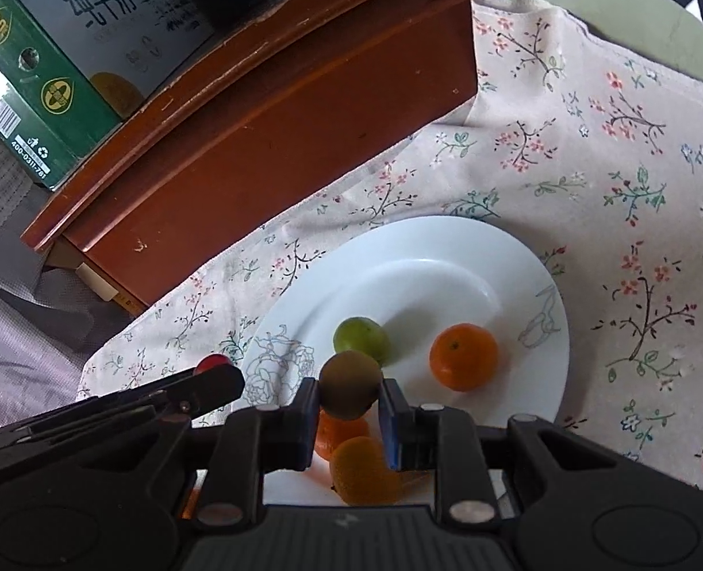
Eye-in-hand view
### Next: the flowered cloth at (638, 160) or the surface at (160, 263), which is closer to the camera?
Measured from the camera, the closer of the flowered cloth at (638, 160) and the surface at (160, 263) is the flowered cloth at (638, 160).

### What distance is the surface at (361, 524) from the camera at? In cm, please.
The depth of the surface at (361, 524) is 5.5 centimetres.

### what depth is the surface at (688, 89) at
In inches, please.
The distance from the camera to the surface at (688, 89) is 5.0 inches.

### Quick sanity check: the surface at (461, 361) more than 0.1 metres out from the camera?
Yes

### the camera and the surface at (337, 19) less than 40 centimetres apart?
Yes

